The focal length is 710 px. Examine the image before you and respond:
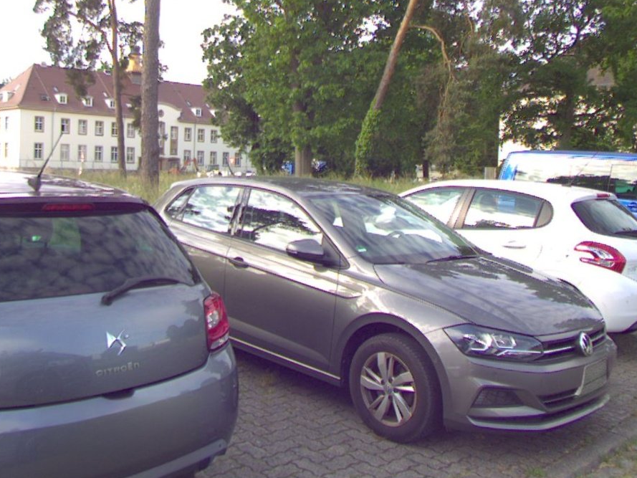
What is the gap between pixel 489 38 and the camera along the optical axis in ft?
133

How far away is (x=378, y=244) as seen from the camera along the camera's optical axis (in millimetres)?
5147

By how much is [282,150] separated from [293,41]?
95.9ft

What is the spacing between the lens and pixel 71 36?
50.0 metres

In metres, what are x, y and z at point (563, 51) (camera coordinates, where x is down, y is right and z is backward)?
(-12.32, 16.43, -50.33)

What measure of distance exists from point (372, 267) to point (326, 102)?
4445cm

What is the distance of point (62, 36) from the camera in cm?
4984

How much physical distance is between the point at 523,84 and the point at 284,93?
50.5 ft

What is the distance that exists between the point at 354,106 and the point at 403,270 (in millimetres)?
38415

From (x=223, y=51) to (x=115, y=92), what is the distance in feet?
64.1

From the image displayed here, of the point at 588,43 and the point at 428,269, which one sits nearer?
the point at 428,269

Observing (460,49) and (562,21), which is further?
(562,21)

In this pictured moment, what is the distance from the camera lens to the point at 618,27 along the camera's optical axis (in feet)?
158

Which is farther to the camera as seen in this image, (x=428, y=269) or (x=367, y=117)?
(x=367, y=117)

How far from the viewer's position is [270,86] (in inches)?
1694

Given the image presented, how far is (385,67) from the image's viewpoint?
40.3 meters

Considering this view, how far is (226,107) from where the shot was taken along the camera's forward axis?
240 ft

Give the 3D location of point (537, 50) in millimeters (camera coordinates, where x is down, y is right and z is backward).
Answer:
(-12411, 14776, -50259)

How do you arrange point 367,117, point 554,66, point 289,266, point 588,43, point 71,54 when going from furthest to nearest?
point 588,43 > point 71,54 > point 554,66 > point 367,117 > point 289,266

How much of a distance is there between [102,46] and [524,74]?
30.0 m

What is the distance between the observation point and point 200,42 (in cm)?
7053

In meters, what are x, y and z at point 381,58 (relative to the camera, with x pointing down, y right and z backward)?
(-9.98, 3.53, -41.13)

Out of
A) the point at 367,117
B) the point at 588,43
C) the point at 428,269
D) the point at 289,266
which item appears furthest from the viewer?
the point at 588,43
